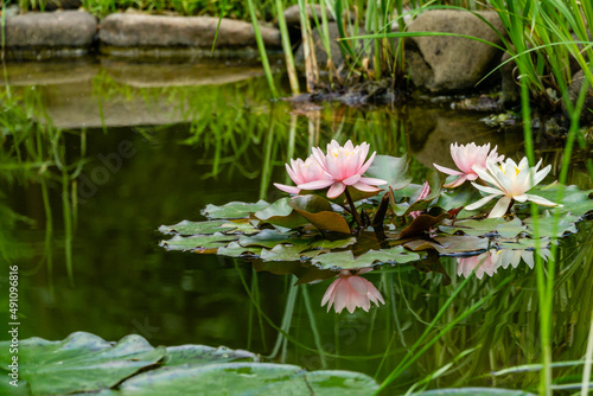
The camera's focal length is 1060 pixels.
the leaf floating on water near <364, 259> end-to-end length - 0.14 m.
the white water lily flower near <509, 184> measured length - 0.12 m.
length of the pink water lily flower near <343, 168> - 0.12 m.
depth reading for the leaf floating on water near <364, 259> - 1.38 m.
